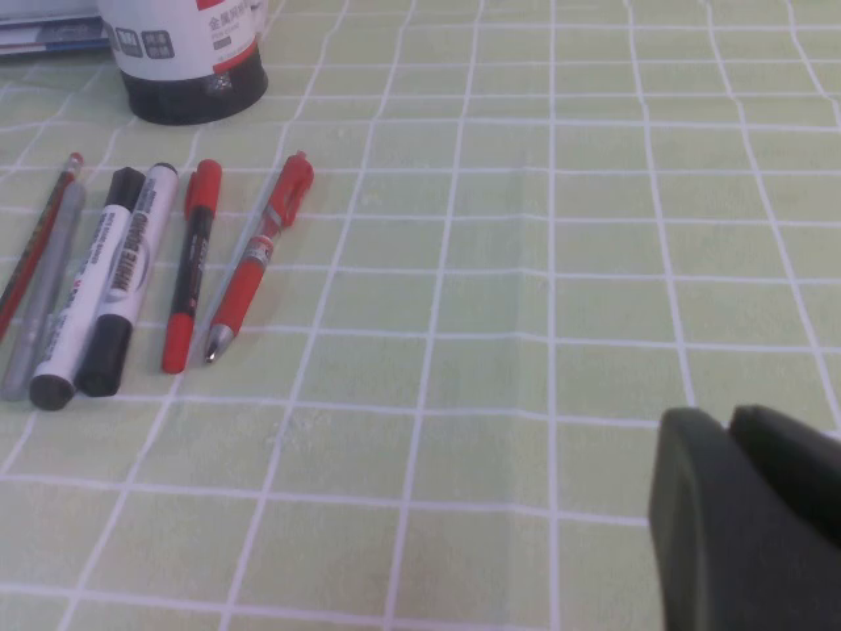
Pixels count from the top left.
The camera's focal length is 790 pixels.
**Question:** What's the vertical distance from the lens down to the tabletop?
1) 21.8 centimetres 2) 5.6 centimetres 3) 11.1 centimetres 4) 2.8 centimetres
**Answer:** 1

